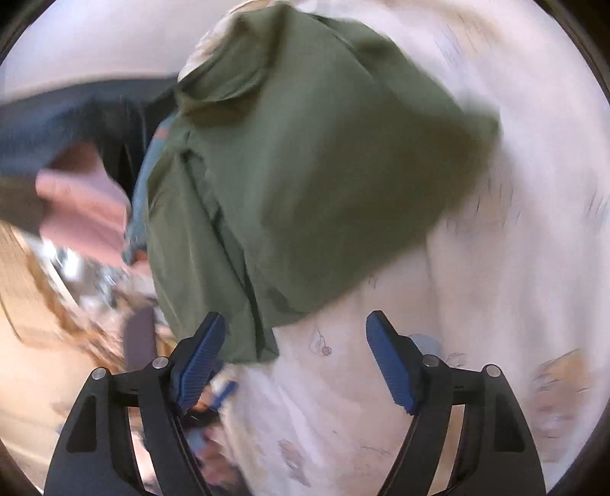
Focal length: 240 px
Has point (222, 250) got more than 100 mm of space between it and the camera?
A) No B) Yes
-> B
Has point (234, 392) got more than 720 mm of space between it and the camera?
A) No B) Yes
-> A
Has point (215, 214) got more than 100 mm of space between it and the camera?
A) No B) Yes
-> B
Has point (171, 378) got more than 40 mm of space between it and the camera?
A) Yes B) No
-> A
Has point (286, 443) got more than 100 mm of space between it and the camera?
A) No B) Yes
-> B
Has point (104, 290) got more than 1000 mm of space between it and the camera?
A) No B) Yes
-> B
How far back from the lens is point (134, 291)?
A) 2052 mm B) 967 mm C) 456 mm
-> A
